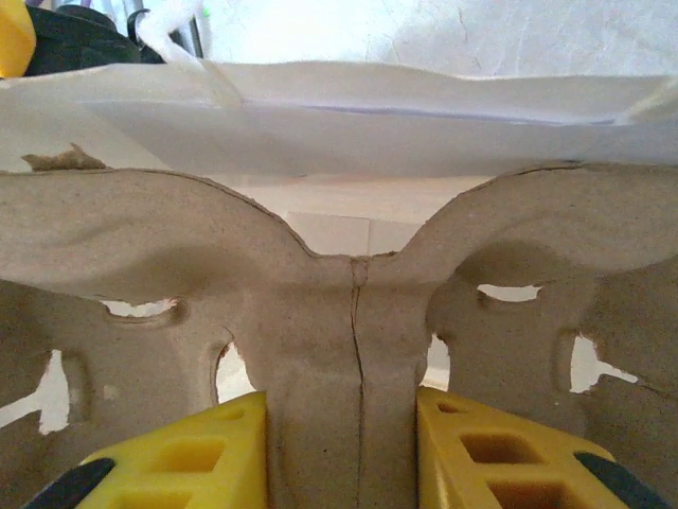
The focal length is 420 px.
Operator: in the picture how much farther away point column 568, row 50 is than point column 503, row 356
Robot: approx. 189mm
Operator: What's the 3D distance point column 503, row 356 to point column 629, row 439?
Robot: approx. 42mm
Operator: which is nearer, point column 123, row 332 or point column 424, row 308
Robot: point column 424, row 308
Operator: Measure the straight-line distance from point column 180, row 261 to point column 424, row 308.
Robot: approx. 49mm
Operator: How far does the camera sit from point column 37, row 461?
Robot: approx. 106mm
